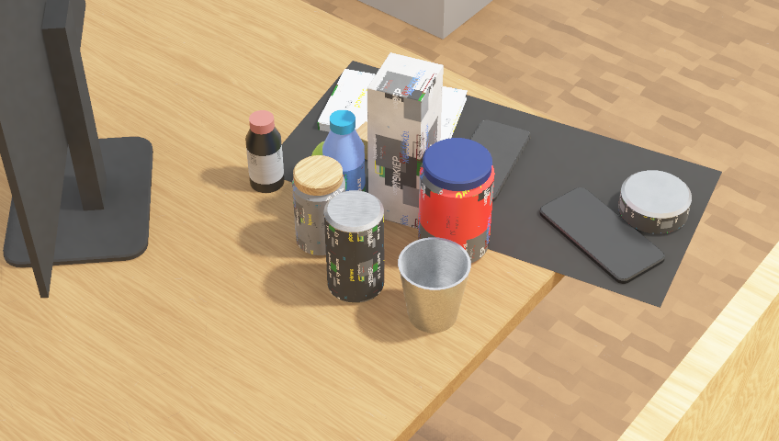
- what's the real distance the bottle at [265, 153] to the jar at [457, 194]
A rough figure will do.
- ~1ft
- Along the viewing direction, how far away is pixel [345, 297]? A rough figure will do.
- ~5ft
- I want to know how far the bottle at [265, 153] is from the camera. A rough figure will do.
- ~5ft
- How far off is the jar at [457, 194] from whoever took this picture? A rough figure will do.
- ~5ft
